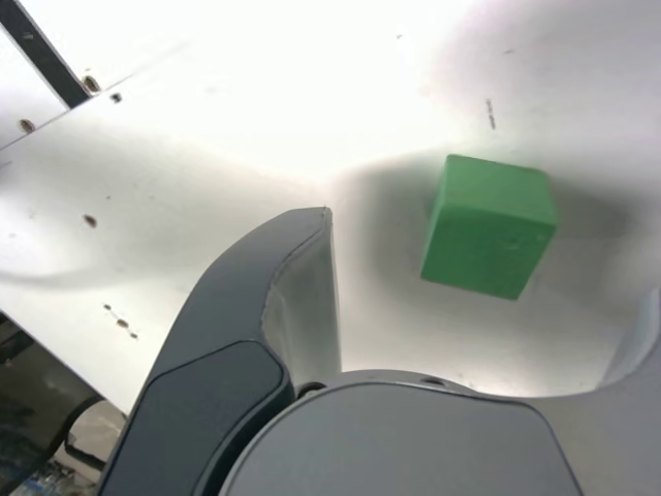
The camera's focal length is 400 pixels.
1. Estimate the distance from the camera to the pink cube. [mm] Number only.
Pink cube not found
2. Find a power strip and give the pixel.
Not visible
3. How much more distant from the viewpoint is the point at (327, 100) than the green cube near (488, 225)? [mm] Number only.
29
